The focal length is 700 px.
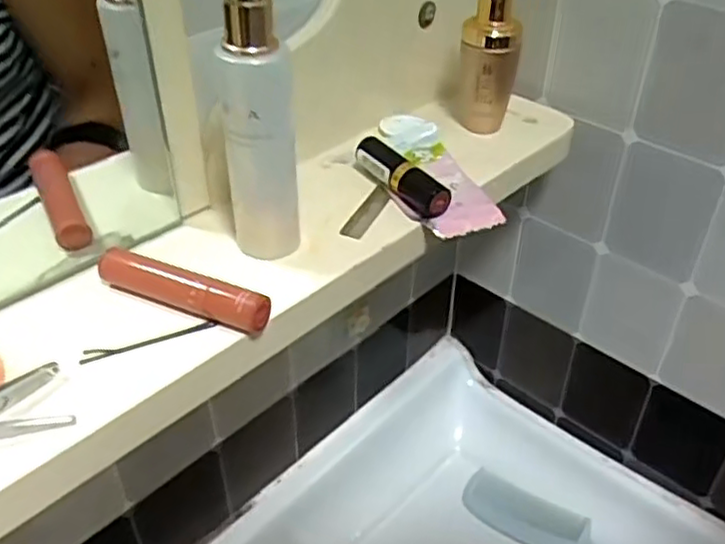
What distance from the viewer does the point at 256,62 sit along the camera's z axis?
0.305 meters

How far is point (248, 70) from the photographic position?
12.05 inches

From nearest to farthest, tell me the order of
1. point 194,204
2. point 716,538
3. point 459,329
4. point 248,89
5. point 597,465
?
point 248,89, point 194,204, point 716,538, point 597,465, point 459,329

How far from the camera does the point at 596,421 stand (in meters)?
0.652

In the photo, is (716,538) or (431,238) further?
(716,538)

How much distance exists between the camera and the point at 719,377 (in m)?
0.531

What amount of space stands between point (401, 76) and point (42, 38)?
0.387m

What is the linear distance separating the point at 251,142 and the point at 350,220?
85 mm

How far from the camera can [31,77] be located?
2.403ft

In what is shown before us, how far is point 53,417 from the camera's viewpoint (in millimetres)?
282

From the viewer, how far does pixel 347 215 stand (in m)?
0.402

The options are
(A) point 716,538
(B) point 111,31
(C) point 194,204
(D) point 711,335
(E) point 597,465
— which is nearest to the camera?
(B) point 111,31

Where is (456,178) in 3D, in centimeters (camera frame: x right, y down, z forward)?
(5.8, -5.7, 42.6)

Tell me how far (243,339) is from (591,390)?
423 mm

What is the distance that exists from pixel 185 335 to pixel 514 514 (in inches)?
18.12

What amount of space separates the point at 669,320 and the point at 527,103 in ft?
0.665

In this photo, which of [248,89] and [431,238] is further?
[431,238]

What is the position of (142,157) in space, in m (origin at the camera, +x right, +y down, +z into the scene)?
(-0.127, -0.067, 0.414)

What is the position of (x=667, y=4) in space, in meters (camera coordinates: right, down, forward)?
(0.193, -0.169, 0.432)

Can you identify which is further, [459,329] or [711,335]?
[459,329]

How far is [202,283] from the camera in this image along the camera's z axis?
0.329 meters

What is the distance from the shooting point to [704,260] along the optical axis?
1.613 ft

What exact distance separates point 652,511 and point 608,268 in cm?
24.4
